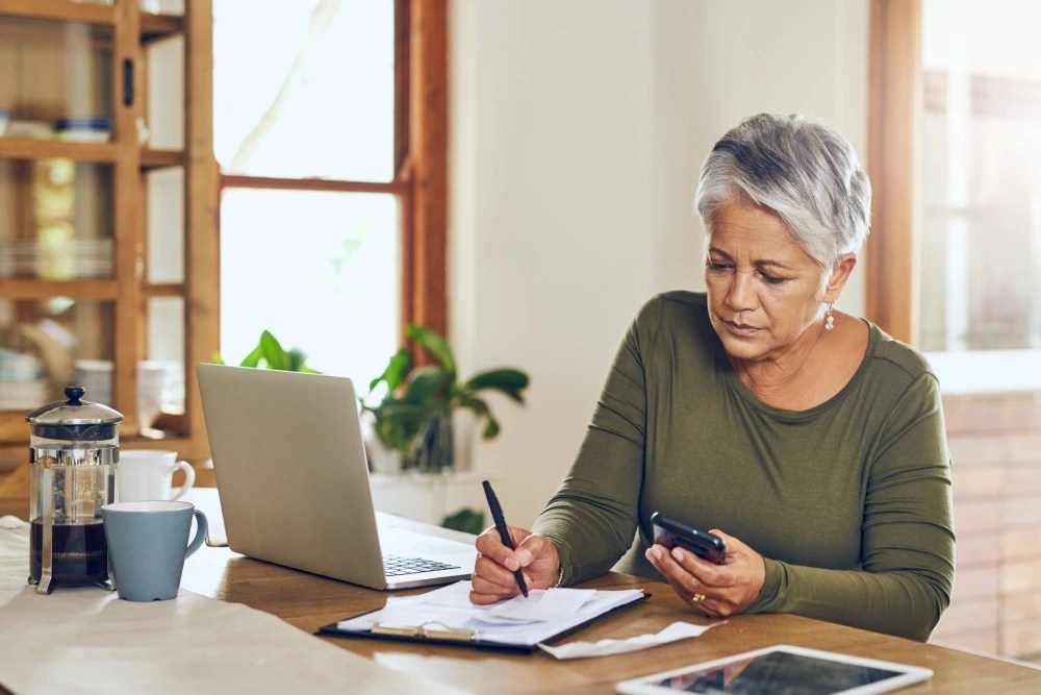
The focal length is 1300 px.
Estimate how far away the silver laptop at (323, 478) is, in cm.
164.8
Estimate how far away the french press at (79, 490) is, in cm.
154.0
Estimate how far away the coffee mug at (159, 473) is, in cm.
183.9
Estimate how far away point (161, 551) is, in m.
1.457
